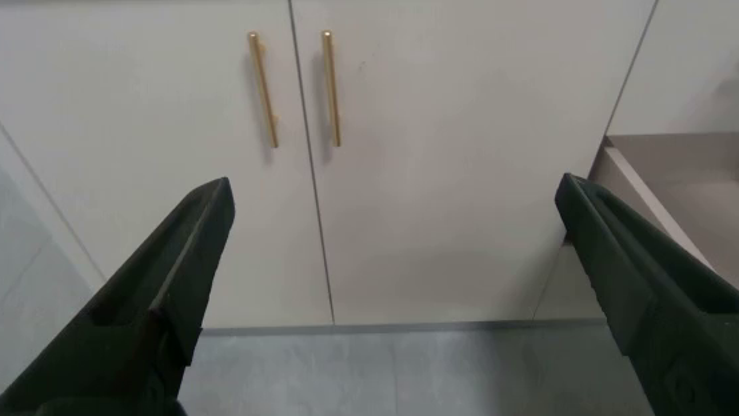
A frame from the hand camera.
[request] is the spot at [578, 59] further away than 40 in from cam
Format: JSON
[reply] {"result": false}
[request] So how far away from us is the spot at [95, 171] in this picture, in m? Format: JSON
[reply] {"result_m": 0.59}
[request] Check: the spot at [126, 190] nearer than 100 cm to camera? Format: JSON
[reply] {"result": true}
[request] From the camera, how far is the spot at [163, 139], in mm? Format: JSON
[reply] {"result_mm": 557}
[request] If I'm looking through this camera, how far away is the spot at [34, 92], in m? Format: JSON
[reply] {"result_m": 0.51}
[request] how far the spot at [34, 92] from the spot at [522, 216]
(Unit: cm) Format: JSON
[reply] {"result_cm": 68}
